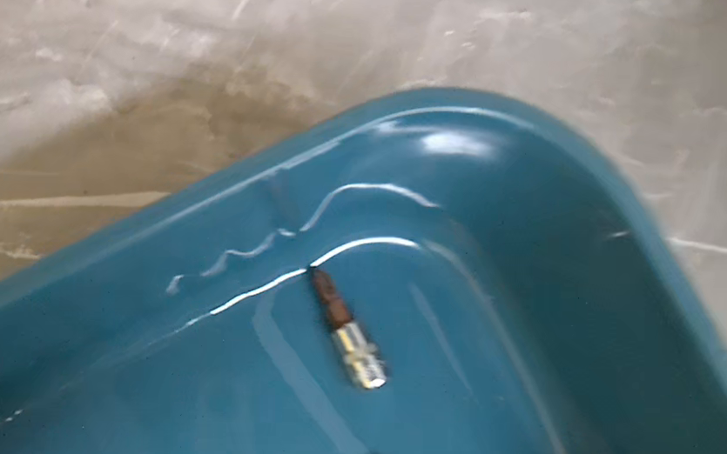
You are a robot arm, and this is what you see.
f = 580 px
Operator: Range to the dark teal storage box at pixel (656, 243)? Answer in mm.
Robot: 149mm.
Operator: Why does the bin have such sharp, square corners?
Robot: The corner of it that's in view is actually rounded, not sharp and square.
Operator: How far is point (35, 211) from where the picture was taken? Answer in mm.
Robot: 182mm.
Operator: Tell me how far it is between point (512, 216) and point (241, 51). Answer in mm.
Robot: 108mm.
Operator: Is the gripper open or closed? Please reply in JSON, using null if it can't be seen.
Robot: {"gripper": null}
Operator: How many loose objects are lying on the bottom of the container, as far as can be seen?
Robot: Just one
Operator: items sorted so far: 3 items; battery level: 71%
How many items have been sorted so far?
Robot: 3 items
